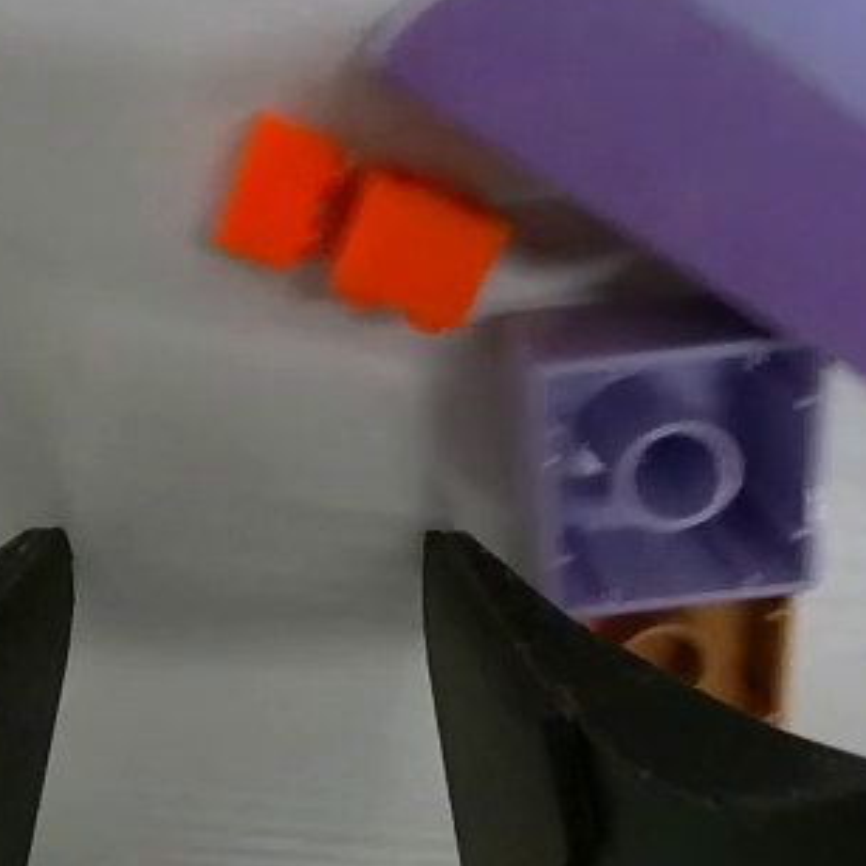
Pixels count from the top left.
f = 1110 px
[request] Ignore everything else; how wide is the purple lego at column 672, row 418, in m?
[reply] ~0.031 m.
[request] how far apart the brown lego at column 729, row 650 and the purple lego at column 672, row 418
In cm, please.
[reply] ~4.2 cm.
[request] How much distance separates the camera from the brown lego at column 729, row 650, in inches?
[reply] ~5.6 in.
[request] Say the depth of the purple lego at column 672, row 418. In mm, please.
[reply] ~119 mm.
